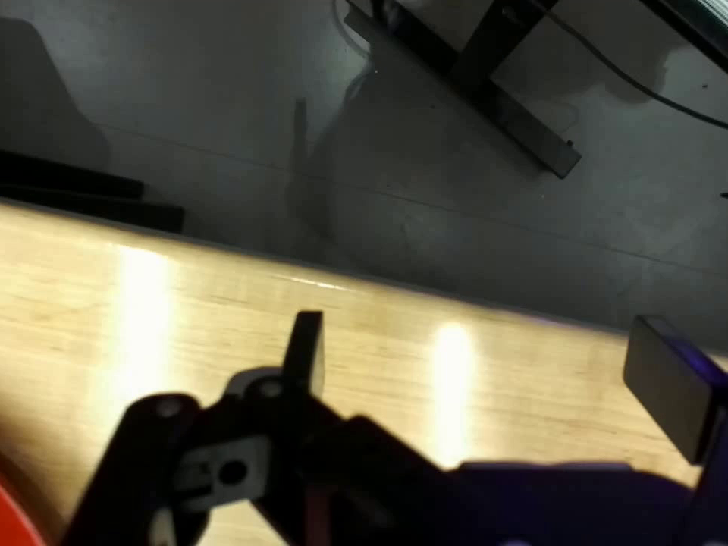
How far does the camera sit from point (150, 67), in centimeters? 124.4 cm.
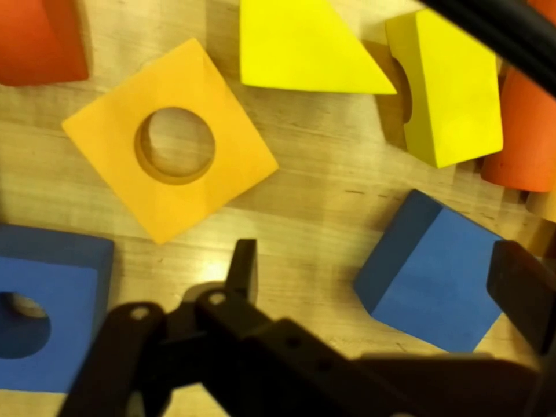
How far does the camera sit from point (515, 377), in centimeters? 8.7 cm.
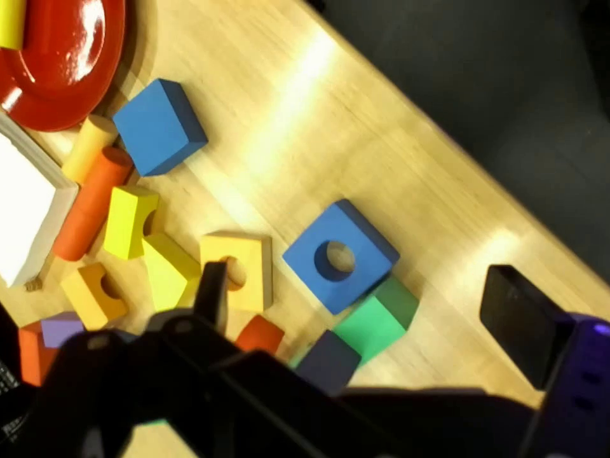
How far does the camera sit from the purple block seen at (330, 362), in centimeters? 37.7 cm.
